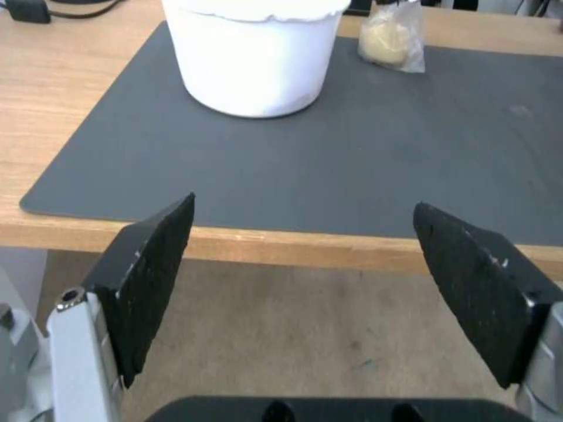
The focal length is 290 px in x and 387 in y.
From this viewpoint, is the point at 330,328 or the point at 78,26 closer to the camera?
the point at 78,26

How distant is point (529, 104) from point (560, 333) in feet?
1.535

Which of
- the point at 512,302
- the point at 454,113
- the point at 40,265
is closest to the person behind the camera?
the point at 512,302

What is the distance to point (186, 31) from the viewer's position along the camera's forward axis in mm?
281

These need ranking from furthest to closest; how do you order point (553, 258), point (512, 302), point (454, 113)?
1. point (454, 113)
2. point (553, 258)
3. point (512, 302)

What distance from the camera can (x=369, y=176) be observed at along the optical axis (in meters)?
0.282

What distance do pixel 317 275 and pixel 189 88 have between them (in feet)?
2.909

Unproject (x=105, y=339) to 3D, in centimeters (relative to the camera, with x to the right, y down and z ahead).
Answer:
(-4.4, 2.4, 7.2)

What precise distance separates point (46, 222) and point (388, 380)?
3.130 feet

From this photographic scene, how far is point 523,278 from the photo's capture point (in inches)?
3.11

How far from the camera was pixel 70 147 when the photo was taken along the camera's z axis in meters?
0.274

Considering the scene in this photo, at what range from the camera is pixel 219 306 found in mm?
1025

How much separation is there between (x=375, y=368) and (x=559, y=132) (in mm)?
728

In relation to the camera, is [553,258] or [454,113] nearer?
[553,258]

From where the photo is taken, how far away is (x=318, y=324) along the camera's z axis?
1.001 meters

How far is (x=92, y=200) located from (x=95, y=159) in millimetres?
46

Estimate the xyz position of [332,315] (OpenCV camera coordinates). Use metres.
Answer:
(0.192, 0.277, 1.026)

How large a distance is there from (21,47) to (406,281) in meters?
1.214

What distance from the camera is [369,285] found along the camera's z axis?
1119mm

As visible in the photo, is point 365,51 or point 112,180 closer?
point 112,180

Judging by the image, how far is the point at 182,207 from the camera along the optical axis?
0.115 meters

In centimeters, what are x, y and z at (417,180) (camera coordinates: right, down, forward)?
(13.8, -2.3, 28.3)

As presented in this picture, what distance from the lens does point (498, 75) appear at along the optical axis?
0.465 metres
